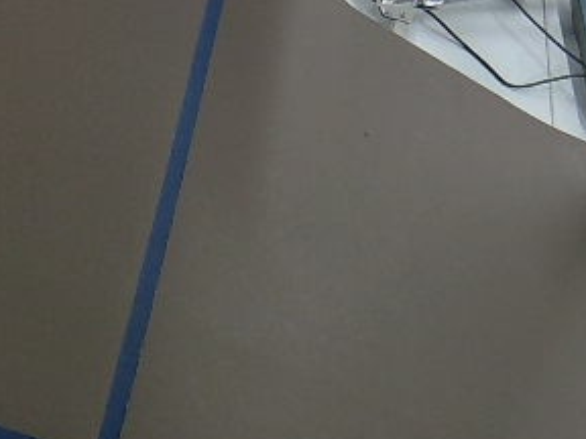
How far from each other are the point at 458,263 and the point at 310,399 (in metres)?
0.17

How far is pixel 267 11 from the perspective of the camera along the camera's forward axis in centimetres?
64.2

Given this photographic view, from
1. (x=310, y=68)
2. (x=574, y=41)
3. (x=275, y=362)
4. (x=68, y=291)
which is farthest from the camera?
(x=574, y=41)

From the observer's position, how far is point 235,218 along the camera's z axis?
1.734ft

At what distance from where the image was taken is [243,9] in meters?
0.63

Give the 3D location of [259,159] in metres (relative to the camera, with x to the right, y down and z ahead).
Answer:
(-0.020, -0.035, 0.563)

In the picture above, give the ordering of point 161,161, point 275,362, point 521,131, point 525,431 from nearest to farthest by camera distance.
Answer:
1. point 275,362
2. point 161,161
3. point 525,431
4. point 521,131

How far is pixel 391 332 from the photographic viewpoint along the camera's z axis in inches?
21.52

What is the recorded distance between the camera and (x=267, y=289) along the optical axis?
1.683 ft

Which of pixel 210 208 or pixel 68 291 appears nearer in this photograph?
pixel 68 291

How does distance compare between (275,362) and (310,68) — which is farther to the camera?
(310,68)

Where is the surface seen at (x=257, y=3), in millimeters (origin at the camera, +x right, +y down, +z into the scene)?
(-23, -140, 640)

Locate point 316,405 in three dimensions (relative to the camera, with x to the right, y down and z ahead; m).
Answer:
(0.012, 0.097, 0.487)

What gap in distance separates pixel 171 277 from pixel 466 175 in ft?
0.88

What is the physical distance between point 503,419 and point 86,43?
32.4cm

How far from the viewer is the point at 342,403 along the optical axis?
498mm

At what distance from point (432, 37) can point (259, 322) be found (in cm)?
52.1

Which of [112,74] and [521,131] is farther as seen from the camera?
[521,131]

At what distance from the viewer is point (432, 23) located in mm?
953

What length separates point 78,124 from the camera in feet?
1.66

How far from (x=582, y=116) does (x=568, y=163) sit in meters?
0.29

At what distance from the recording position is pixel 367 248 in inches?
22.54

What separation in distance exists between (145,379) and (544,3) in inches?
32.16
